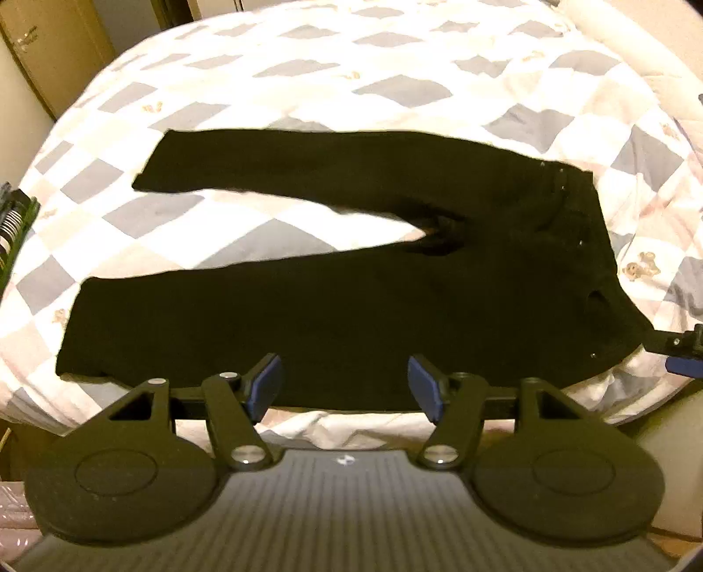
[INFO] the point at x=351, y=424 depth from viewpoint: 312 millimeters
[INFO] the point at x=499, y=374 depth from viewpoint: 321 millimeters
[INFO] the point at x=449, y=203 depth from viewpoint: 409 millimeters
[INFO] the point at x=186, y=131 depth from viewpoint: 547 millimeters
